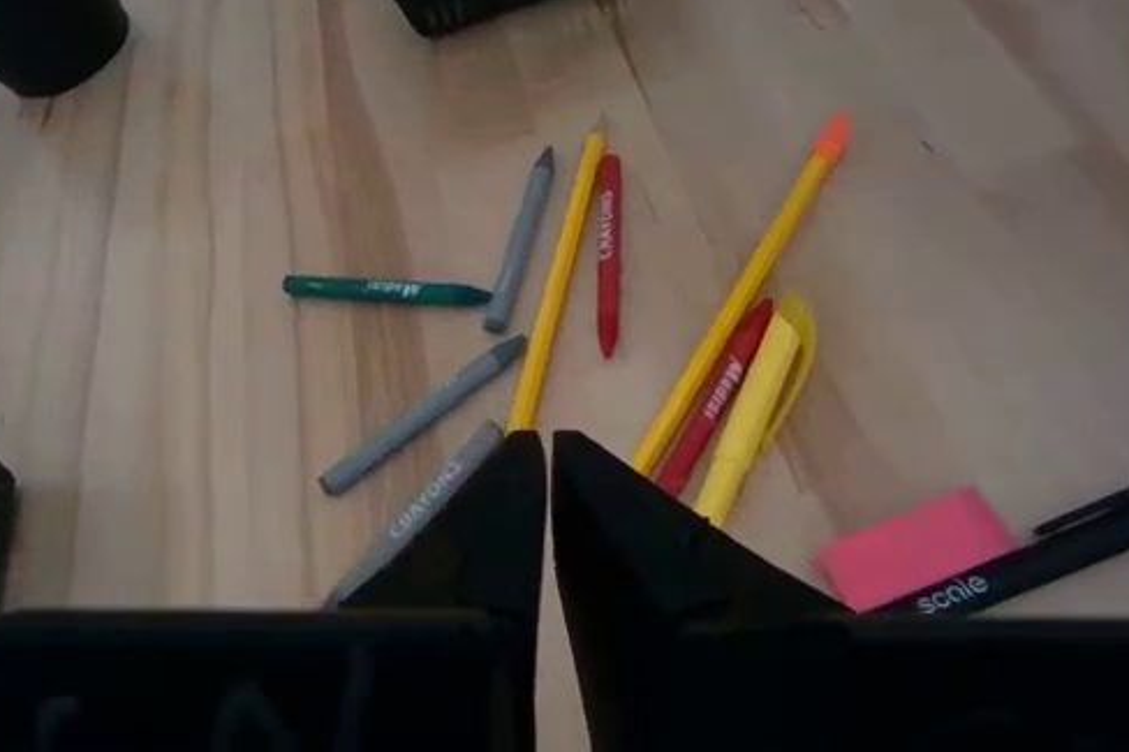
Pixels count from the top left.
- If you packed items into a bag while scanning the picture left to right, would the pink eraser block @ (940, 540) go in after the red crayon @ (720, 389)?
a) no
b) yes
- b
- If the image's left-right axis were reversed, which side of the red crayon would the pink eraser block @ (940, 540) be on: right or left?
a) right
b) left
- b
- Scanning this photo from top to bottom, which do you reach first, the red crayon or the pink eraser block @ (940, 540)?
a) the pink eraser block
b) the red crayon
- b
